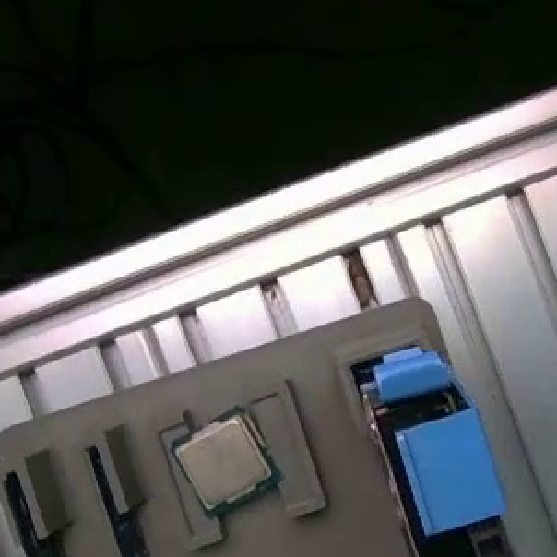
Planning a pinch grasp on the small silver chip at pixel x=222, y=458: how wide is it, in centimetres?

3.3

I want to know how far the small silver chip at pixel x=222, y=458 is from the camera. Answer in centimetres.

31.2

